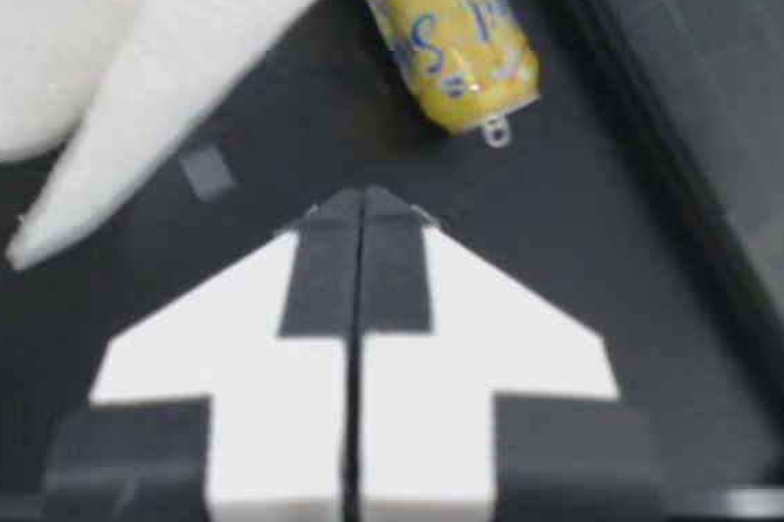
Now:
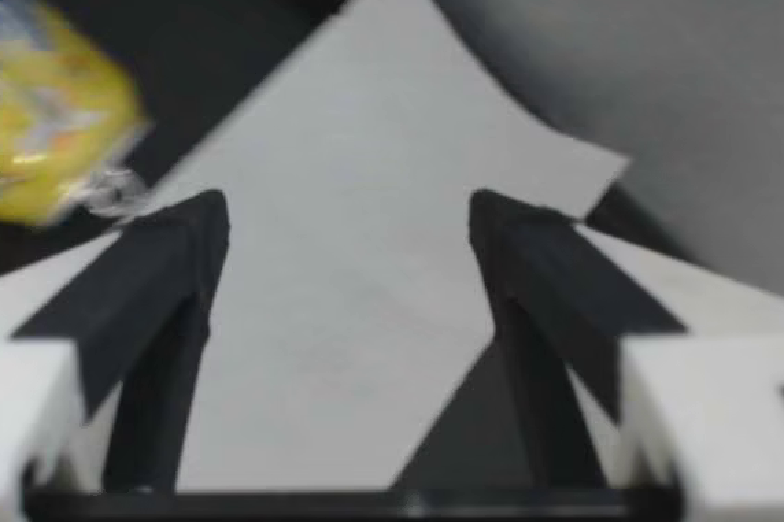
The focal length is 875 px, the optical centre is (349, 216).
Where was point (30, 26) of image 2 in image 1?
[512, 15]
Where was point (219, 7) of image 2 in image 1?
[558, 66]
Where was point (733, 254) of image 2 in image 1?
out of view
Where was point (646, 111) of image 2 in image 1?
out of view
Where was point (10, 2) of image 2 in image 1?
out of view
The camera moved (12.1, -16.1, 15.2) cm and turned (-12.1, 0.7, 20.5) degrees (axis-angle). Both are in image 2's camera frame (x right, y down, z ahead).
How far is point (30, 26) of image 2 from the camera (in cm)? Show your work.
In image 1: (512, 15)
Lens distortion: small
With the camera's turn undone = (512, 15) rotated by (12.1, -0.7, -20.5) degrees = (392, -236)
Shift in x = 392 − 30 = 362 px
Pixels from centre = 392 − 349 = 43 px
Depth = (focal length × move right − pixels from centre × move ahead) ÷ shift = (875 × 12.1 − 43 × 15.2) ÷ 362 = (10587.5 − 653.6) ÷ 362 = 9933.9 ÷ 362 = 27.4 cm
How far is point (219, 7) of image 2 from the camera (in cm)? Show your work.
In image 1: (558, 66)
Lens distortion: small
With the camera's turn undone = (558, 66) rotated by (12.1, -0.7, -20.5) degrees = (457, -198)
Shift in x = 457 − 219 = 238 px
Pixels from centre = 457 − 349 = 108 px
Depth = (focal length × move right − pixels from centre × move ahead) ÷ shift = (875 × 12.1 − 108 × 15.2) ÷ 238 = (10587.5 − 1641.6) ÷ 238 = 8945.9 ÷ 238 = 37.6 cm
